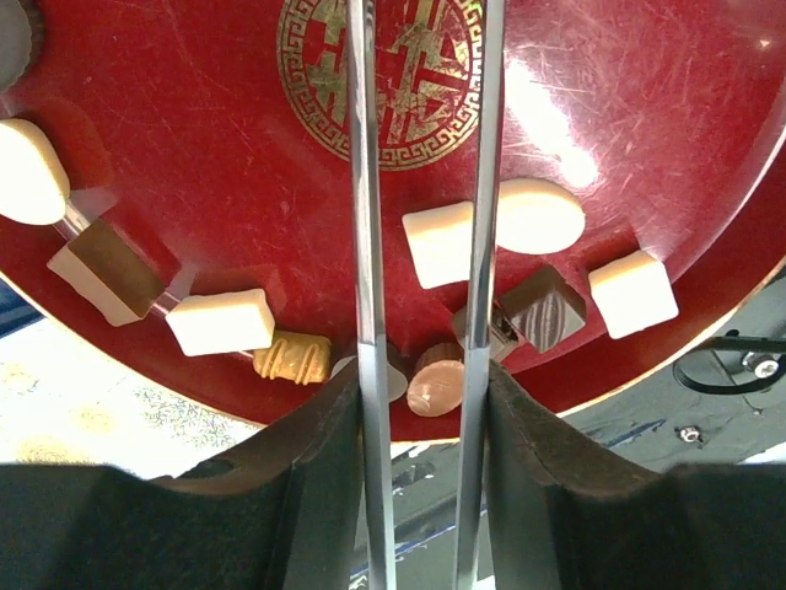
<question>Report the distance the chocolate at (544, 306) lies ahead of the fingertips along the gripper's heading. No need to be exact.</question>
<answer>5 cm.</answer>
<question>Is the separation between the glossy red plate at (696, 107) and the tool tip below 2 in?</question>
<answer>No.</answer>
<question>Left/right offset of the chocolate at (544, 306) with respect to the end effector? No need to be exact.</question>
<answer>Right: 4 cm.</answer>
